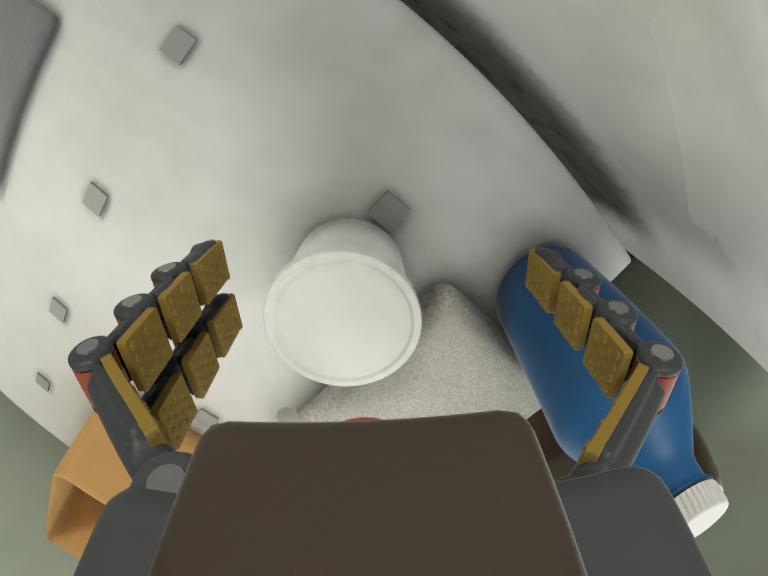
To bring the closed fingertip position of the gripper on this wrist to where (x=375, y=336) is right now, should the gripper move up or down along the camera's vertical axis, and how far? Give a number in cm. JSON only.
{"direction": "down", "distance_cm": 3.8}

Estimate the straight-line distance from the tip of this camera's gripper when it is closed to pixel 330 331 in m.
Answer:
0.10

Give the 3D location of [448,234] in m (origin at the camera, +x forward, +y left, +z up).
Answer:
(0.319, -0.053, 0.044)

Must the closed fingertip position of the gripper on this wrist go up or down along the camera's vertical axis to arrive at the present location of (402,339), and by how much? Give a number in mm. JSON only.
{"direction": "down", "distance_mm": 40}

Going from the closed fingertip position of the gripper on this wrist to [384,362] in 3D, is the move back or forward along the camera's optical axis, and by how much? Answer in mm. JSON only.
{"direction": "forward", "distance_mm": 99}

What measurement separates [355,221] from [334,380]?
0.12 metres

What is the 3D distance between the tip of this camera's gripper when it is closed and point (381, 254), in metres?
0.09

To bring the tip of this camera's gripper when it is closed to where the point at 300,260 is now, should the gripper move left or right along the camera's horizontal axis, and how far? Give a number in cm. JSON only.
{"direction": "left", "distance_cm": 4.7}

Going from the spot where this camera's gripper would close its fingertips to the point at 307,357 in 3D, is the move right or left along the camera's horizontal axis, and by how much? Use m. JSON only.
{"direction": "left", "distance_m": 0.051}

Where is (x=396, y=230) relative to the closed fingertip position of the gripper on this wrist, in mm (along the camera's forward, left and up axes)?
(148, -12, 41)

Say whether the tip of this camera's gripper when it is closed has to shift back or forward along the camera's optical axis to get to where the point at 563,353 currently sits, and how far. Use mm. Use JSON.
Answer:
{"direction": "forward", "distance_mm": 52}

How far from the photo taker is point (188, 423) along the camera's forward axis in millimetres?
118

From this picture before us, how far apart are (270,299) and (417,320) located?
3.73 inches

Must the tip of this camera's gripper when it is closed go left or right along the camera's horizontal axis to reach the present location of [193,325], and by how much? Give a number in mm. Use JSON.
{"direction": "left", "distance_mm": 67}

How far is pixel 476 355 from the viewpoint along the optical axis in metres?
0.33

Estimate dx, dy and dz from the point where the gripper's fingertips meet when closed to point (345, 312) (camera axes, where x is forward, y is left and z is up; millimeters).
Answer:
(80, 22, -21)

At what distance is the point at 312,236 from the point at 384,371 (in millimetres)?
113

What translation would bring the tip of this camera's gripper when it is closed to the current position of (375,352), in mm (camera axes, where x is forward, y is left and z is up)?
(95, 3, -49)

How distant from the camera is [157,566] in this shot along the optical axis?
0.064 feet

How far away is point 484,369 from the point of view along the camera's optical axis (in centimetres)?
33.5
